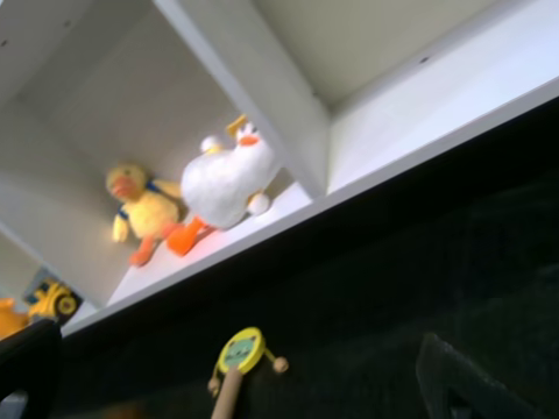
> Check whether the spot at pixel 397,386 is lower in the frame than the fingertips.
yes
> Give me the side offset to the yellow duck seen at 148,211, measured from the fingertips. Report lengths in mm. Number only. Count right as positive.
-132
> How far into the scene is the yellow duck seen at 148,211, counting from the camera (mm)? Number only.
490
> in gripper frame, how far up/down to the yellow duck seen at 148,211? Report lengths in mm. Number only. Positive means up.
-156
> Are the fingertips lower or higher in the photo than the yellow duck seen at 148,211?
lower
